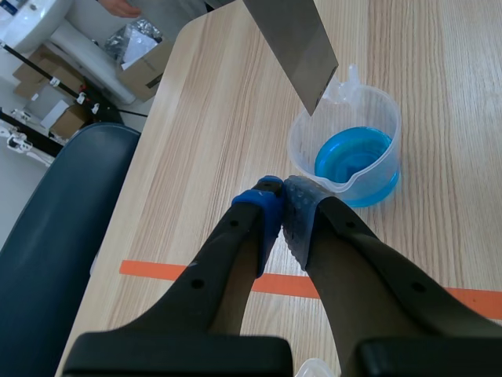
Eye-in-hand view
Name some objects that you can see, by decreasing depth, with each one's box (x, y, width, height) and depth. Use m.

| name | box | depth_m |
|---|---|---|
| clear plastic bag | [104, 19, 58, 45] | 2.121 |
| cardboard box | [117, 40, 56, 61] | 2.079 |
| cardboard box | [13, 46, 71, 54] | 2.051 |
| cardboard box | [50, 104, 42, 35] | 1.948 |
| white sink | [0, 0, 73, 53] | 1.707 |
| dark blue chair | [0, 123, 140, 254] | 0.506 |
| blue liquid | [315, 127, 84, 80] | 0.313 |
| clear plastic measuring cup | [288, 65, 113, 142] | 0.313 |
| orange tape strip | [119, 260, 383, 60] | 0.229 |
| gray metal blade | [244, 0, 94, 115] | 0.160 |

